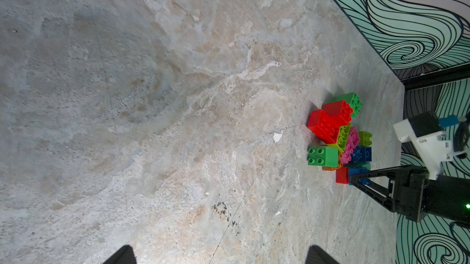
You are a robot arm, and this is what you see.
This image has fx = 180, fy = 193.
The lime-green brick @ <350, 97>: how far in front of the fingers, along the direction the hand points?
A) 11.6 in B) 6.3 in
A) 11.6 in
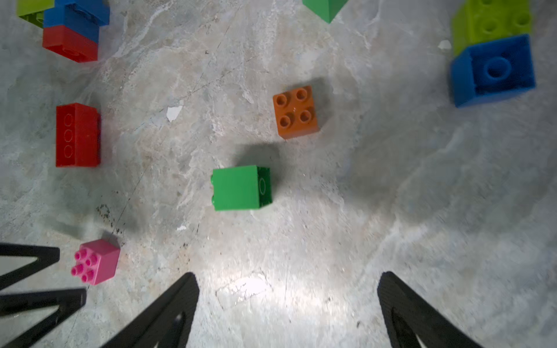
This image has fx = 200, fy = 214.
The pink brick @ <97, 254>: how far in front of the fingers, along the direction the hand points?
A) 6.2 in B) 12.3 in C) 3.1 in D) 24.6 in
C) 3.1 in
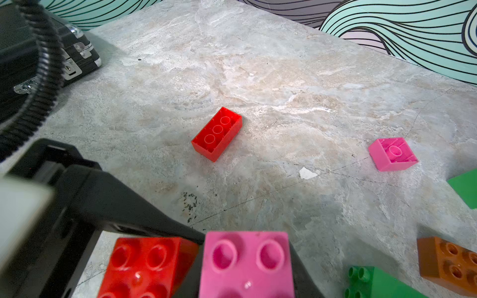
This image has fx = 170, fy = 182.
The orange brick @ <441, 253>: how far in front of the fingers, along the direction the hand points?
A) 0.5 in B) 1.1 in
B) 1.1 in
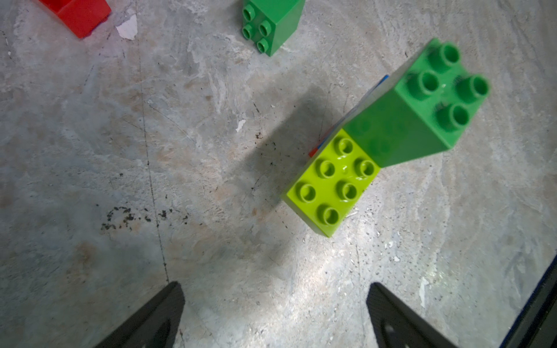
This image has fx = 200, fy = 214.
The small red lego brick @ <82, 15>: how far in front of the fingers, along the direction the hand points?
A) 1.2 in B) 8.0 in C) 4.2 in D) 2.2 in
C) 4.2 in
